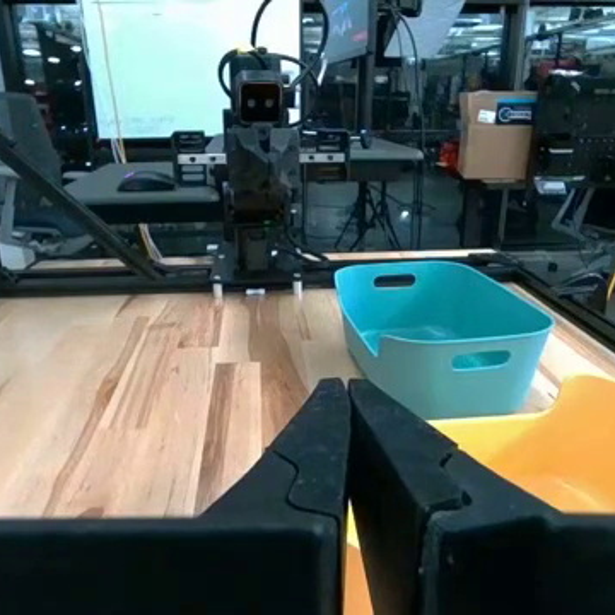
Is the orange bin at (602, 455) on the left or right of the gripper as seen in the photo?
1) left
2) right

2) right

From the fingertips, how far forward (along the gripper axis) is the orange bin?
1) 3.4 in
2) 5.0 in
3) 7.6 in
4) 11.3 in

3) 7.6 in

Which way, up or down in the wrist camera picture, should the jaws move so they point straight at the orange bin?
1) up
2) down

2) down

